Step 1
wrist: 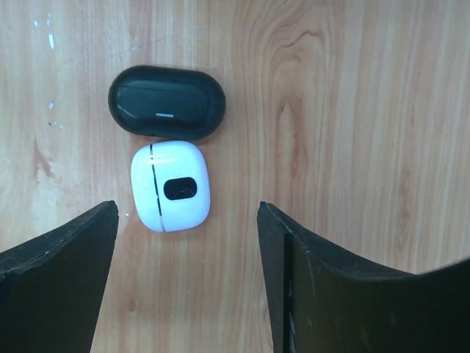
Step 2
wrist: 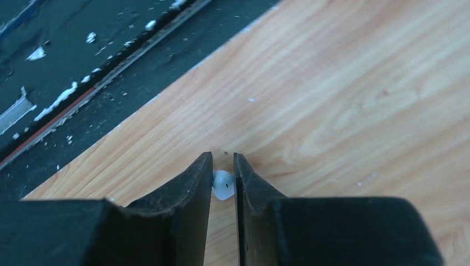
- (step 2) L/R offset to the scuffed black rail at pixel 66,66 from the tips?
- Left: 11.0 centimetres
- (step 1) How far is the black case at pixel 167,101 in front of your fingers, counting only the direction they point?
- 6.0 centimetres
